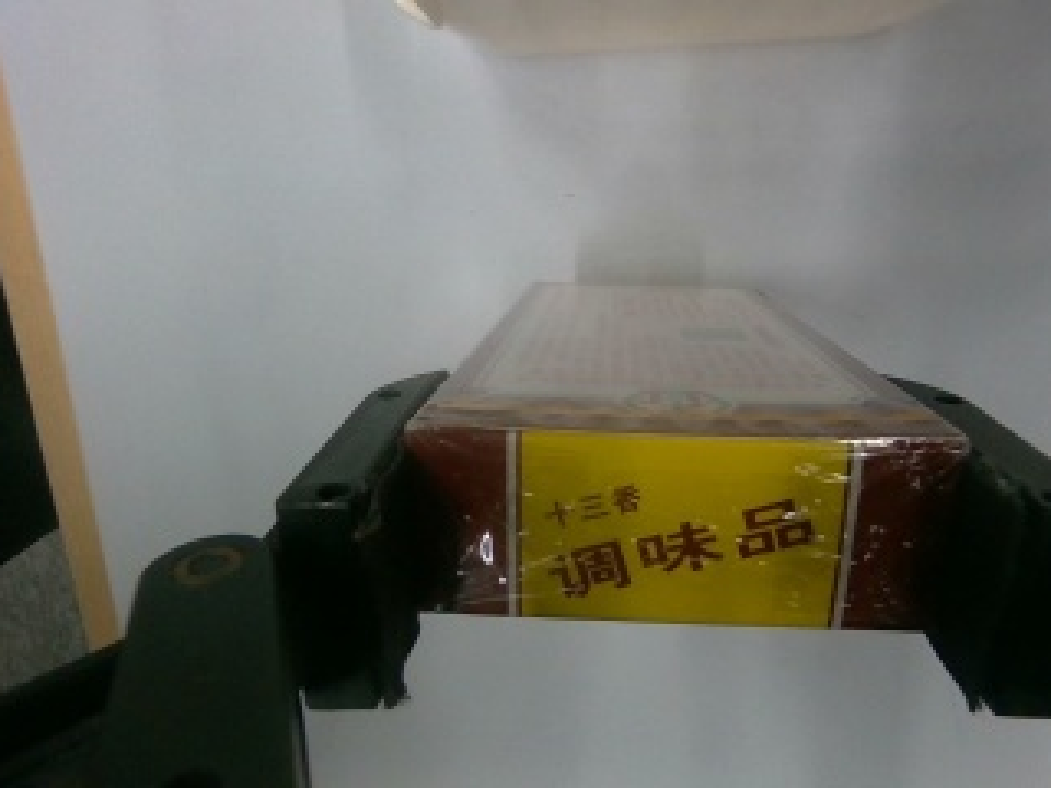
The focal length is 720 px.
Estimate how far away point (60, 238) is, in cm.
22.4
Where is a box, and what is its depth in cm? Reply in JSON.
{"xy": [688, 471], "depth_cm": 7.5}
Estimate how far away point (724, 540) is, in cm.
7.8
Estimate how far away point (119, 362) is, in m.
0.234
